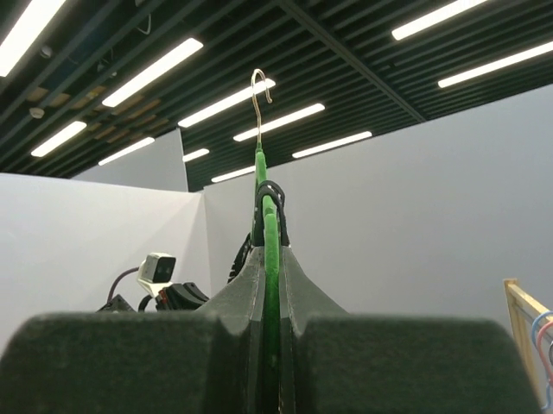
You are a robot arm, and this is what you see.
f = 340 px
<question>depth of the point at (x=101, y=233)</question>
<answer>3.2 feet.</answer>
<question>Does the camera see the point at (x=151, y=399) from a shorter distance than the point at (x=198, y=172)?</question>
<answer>Yes.</answer>
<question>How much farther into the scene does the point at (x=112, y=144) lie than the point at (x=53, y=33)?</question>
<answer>5.8 feet.</answer>
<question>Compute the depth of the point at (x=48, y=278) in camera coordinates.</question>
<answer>2.8 feet.</answer>
